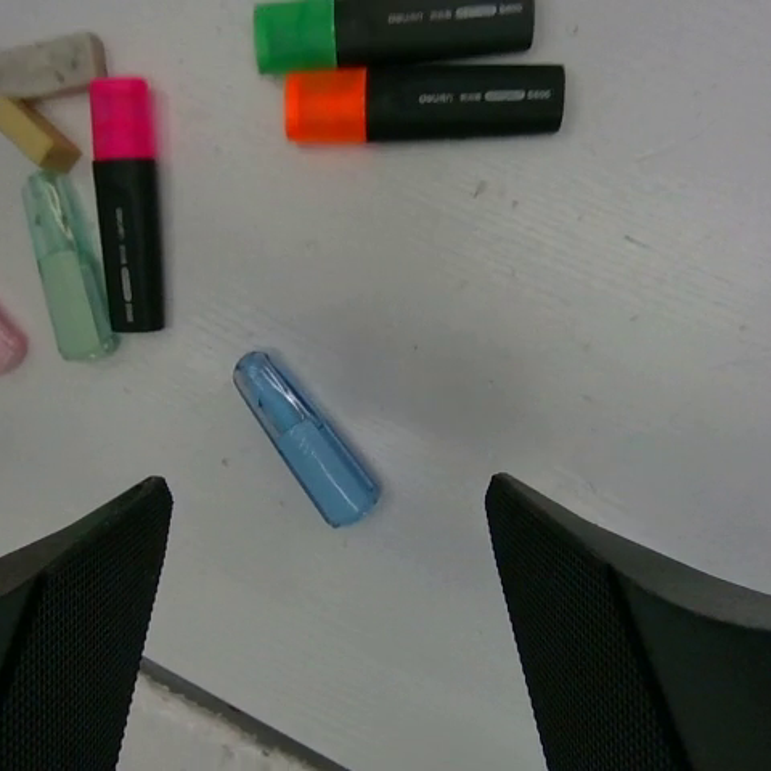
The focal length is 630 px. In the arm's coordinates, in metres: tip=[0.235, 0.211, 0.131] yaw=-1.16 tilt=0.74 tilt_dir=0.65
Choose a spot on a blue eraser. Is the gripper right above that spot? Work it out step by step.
Blue eraser: pixel (307, 439)
Where the gripper would land: (393, 390)
Error right in the picture ≈ -0.034 m
Error up in the picture ≈ -0.020 m
Picture right, in the arm's axes = (cos(yaw), sin(yaw)) = (cos(-1.16), sin(-1.16)) = (0.399, -0.917)
Picture up, in the arm's axes = (-sin(yaw), cos(yaw)) = (0.917, 0.399)
Move = error right · picture right + error up · picture up = -0.034 · (0.399, -0.917) + (-0.020) · (0.917, 0.399) = (-0.032, 0.023) m
Goal = tip + move = (0.235, 0.211) + (-0.032, 0.023) = (0.203, 0.234) m
Length of the move = √((-0.032)² + 0.023²) = 0.039 m
Lined up (within 0.02 m)? 0.039 ≥ 0.02, so no
